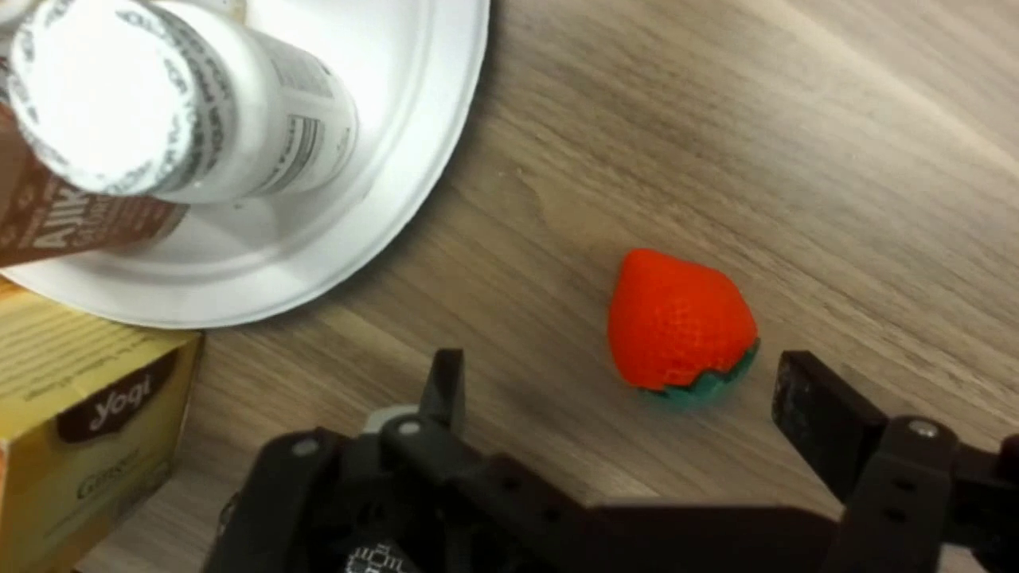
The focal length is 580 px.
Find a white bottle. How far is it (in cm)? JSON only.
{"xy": [178, 110], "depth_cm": 11.6}
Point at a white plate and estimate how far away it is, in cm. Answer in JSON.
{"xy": [256, 255], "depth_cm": 19.8}
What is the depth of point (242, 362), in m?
0.223
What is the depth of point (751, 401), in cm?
20.7
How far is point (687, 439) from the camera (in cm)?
21.3
